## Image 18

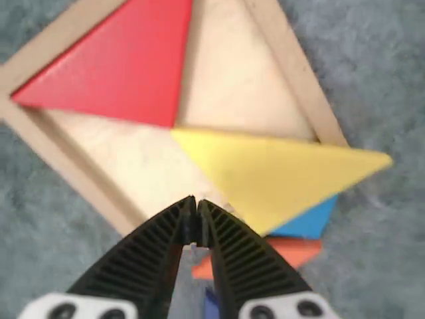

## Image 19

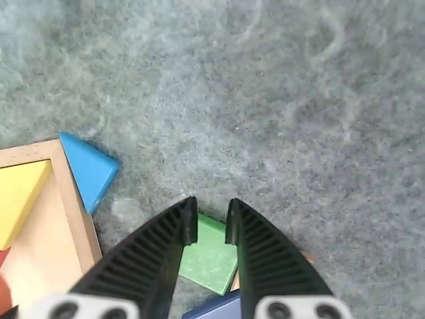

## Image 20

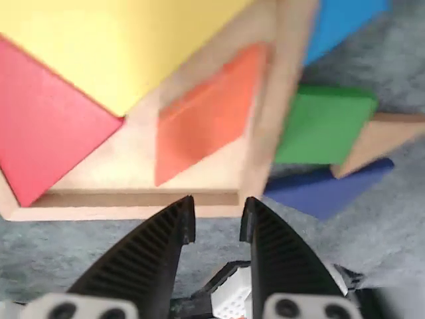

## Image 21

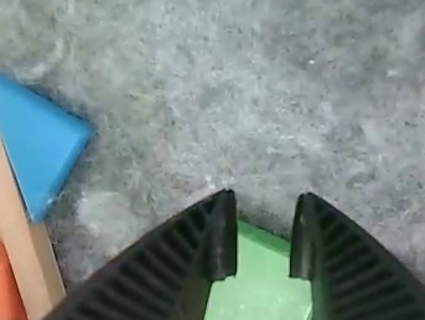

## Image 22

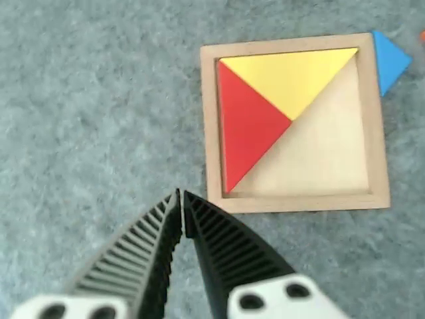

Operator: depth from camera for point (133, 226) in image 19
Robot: The depth of point (133, 226) in image 19 is 17.8 centimeters.
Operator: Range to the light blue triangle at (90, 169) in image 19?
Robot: The camera sees the light blue triangle at (90, 169) in image 19 at a depth of 16.6 centimeters.
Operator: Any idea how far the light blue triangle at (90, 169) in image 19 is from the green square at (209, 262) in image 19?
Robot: The straight-line distance between the light blue triangle at (90, 169) in image 19 and the green square at (209, 262) in image 19 is 8.4 centimeters.
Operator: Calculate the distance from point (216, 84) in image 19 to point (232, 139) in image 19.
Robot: Straight-line distance, point (216, 84) in image 19 to point (232, 139) in image 19: 2.9 centimeters.
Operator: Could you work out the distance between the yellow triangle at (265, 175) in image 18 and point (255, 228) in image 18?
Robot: Straight-line distance, the yellow triangle at (265, 175) in image 18 to point (255, 228) in image 18: 3.3 centimeters.
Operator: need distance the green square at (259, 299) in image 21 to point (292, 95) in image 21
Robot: The distance separating the green square at (259, 299) in image 21 and point (292, 95) in image 21 is roughly 6.1 centimeters.
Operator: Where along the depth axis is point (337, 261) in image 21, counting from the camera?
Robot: The distance from the camera to point (337, 261) in image 21 is 10.6 centimeters.
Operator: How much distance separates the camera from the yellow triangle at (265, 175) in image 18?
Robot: From the look of it, the yellow triangle at (265, 175) in image 18 is 14.1 centimeters from the camera.
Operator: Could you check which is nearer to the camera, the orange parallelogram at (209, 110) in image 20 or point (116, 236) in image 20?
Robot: Weighing the orange parallelogram at (209, 110) in image 20 against point (116, 236) in image 20 for camera distance, the nearer is the orange parallelogram at (209, 110) in image 20.
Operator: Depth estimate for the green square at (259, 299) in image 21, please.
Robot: The green square at (259, 299) in image 21 appears at a camera distance of 16.7 centimeters.
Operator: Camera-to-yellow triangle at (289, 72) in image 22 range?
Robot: The range from the camera to the yellow triangle at (289, 72) in image 22 is 20.1 centimeters.
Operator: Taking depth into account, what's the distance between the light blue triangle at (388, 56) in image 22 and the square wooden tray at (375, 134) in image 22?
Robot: Measured point to point, the light blue triangle at (388, 56) in image 22 and the square wooden tray at (375, 134) in image 22 are 5.2 centimeters apart.
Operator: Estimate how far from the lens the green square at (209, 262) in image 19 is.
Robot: Seen from the camera, the green square at (209, 262) in image 19 lies at a depth of 16.5 centimeters.
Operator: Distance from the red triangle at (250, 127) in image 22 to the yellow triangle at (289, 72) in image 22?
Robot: The real-world distance between the yellow triangle at (289, 72) in image 22 and the red triangle at (250, 127) in image 22 is approximately 4.5 centimeters.
